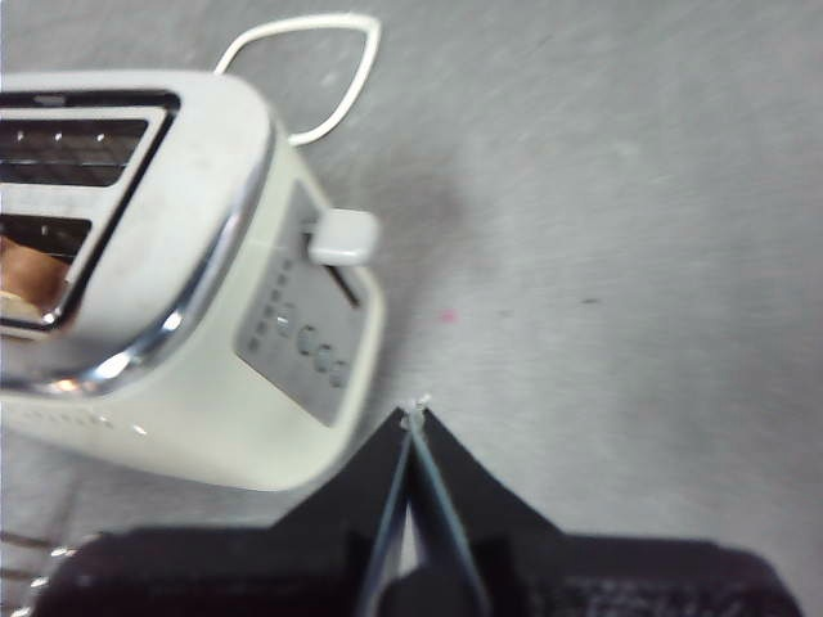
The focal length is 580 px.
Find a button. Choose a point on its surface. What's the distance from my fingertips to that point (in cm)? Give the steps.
Where the fingertips would meet: pixel (421, 418), depth ≈ 13.4 cm
Button: pixel (345, 237), depth ≈ 26.0 cm
Forward = object depth − fingertip depth = 26.0 − 13.4 = 12.6 cm
Right of the fingertips ≈ -3.4 cm
Down from the fingertips ≈ -5.7 cm
Distance = √(forward² + right² + down²) = √(12.6² + (-3.4)² + (-5.7)²) = 14.2 cm
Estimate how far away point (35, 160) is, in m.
0.295
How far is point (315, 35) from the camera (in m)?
0.537
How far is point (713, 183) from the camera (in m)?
0.375
